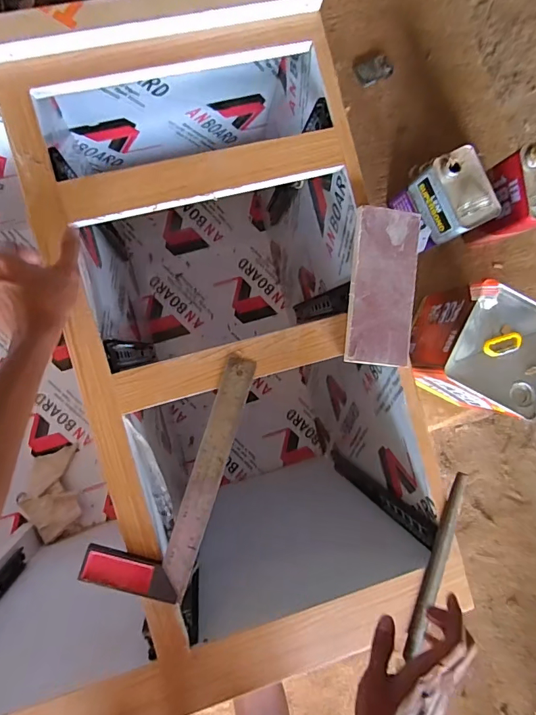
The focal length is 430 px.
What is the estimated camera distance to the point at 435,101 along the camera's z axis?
1.244 m

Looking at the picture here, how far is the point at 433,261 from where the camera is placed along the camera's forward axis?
1.242 meters

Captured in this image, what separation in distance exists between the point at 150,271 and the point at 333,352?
68.6 centimetres

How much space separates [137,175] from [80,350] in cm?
22.4

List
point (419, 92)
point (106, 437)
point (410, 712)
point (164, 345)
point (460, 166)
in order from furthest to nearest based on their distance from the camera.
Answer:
point (419, 92) → point (164, 345) → point (460, 166) → point (106, 437) → point (410, 712)

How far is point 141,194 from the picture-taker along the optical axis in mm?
519

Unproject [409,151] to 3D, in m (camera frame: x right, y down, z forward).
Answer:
(0.403, -0.590, 1.227)

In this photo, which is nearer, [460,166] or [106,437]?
[106,437]

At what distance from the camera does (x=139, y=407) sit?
51.8 centimetres

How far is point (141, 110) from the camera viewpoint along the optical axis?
2.267ft

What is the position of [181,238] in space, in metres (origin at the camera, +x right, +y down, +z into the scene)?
(-0.222, -0.306, 1.096)

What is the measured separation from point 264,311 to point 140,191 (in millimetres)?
635

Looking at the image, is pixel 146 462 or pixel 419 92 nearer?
pixel 146 462

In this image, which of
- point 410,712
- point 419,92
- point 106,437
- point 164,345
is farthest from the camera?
point 419,92

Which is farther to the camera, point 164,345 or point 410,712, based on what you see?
point 164,345

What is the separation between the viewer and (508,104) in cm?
130.7

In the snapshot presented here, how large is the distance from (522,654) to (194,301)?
1382 millimetres

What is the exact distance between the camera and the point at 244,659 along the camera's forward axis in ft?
1.819

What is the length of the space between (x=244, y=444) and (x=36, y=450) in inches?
20.14

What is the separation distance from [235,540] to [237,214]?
2.812 ft

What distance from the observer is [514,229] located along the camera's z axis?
3.442 ft

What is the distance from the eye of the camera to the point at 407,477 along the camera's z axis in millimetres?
646

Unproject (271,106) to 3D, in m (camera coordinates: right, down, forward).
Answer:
(0.006, -0.467, 0.789)
